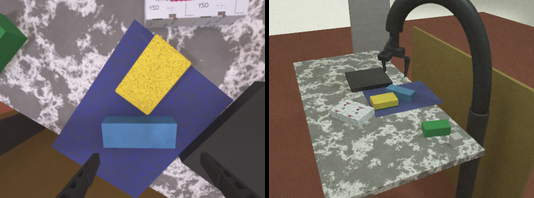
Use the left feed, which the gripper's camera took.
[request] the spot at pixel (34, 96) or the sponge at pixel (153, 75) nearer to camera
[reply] the sponge at pixel (153, 75)
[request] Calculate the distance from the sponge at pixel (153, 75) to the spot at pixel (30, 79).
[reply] 9.9 inches
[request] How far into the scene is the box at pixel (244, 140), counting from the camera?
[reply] 8.7 inches
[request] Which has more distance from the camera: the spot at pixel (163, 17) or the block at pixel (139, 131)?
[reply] the block at pixel (139, 131)
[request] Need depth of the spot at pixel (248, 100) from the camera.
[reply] 8.0 inches
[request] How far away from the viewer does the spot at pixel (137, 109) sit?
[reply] 9.6 inches
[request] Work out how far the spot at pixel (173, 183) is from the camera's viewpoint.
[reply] 11.1 inches
